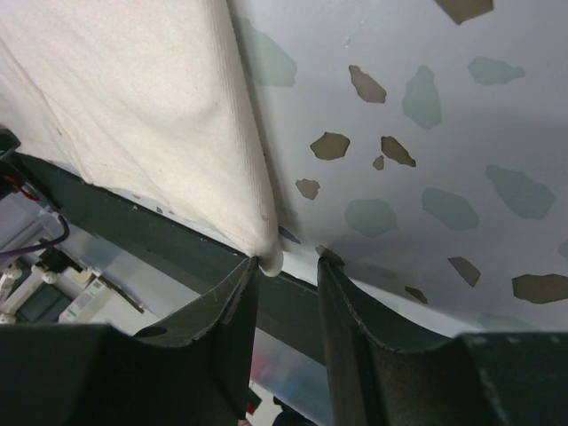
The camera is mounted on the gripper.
Distance, the spot at (233,317) to the spot at (126,89)? Give it in inches.
The 3D distance between the spot at (233,317) and the spot at (126,89) comes to 3.4in.
closer one? the spot at (507,177) / the spot at (359,282)
Comparing how far the spot at (507,177) and the spot at (359,282) are from the camera, the nearer is the spot at (507,177).
Quick one: depth of the spot at (233,317)? Give it in inches.
The picture puts the spot at (233,317) at a depth of 3.3in.
Camera-to-spot at (126,89) range? Give it in inches.
The spot at (126,89) sits 4.7in from the camera.
Which is at less depth: the spot at (296,77) or the spot at (127,286)?
From the camera's viewpoint, the closer of the spot at (296,77) and the spot at (127,286) is the spot at (296,77).
Estimate how far from the lens the spot at (51,141) is. Give it in inches.
The camera sees the spot at (51,141) at a depth of 8.6in.
Please give distance of the spot at (51,141) from the spot at (127,286). Give it in inches.
The vector from the spot at (51,141) to the spot at (127,286) has a length of 18.1in.
